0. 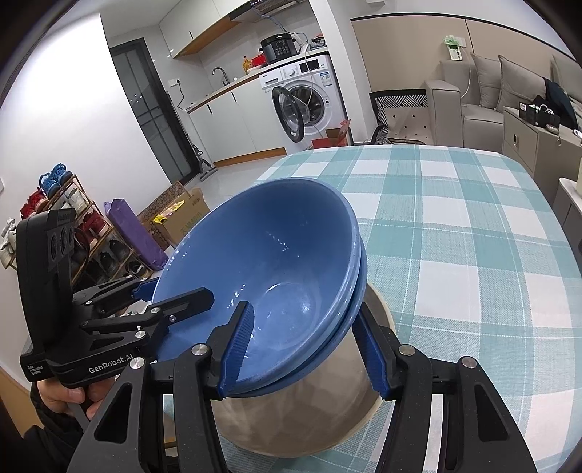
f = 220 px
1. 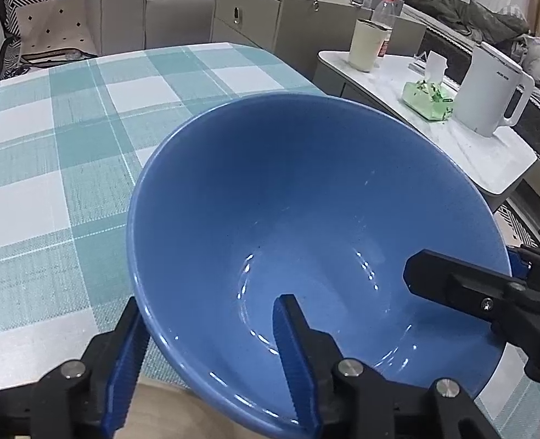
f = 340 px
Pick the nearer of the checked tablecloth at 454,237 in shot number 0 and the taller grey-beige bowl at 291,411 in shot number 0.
The taller grey-beige bowl.
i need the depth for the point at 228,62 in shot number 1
47.0 centimeters.
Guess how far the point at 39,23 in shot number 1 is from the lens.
136.6 centimeters.
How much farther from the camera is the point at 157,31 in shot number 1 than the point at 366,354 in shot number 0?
110.0 centimeters.
